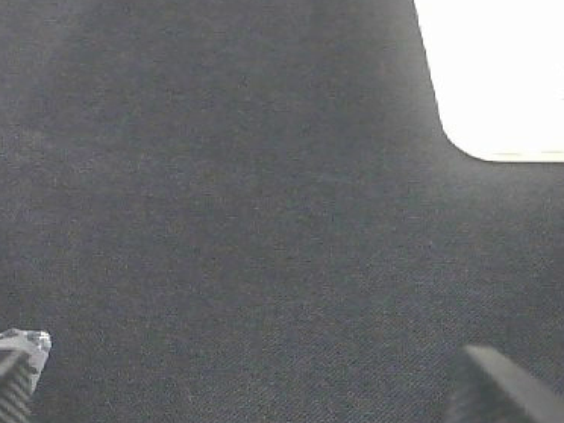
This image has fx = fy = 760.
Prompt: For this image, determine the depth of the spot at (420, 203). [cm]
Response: 45.2 centimetres

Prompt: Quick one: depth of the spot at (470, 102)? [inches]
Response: 17.7 inches

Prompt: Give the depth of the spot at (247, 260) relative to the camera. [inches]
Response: 16.6 inches

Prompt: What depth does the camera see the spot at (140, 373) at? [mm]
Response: 375 millimetres

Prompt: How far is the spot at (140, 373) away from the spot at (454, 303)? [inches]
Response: 6.6 inches

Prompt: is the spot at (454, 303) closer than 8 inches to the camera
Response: no

